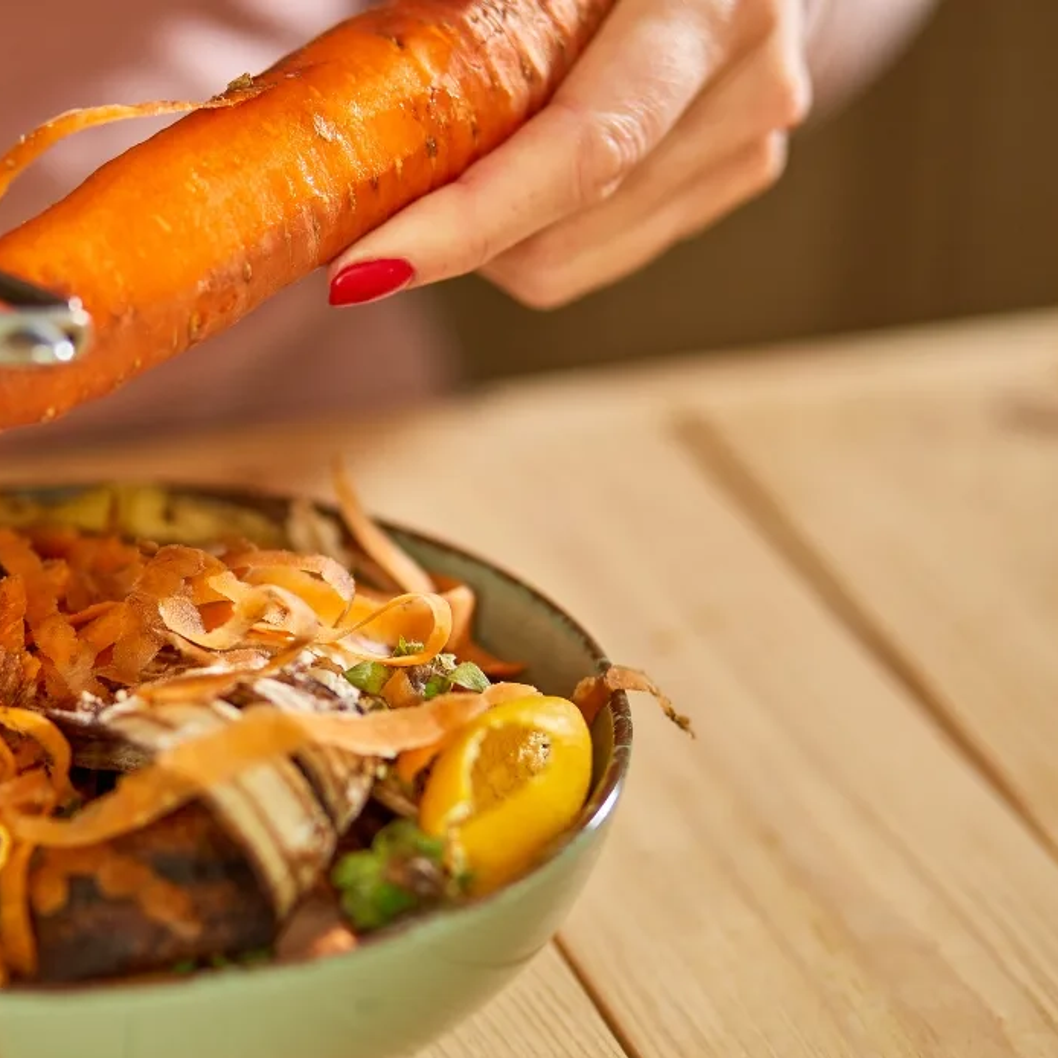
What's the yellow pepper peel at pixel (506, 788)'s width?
21 millimeters.
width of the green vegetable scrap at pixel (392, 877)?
15 millimeters.
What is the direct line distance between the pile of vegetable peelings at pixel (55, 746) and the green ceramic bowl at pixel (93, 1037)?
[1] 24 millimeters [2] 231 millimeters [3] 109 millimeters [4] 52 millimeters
4
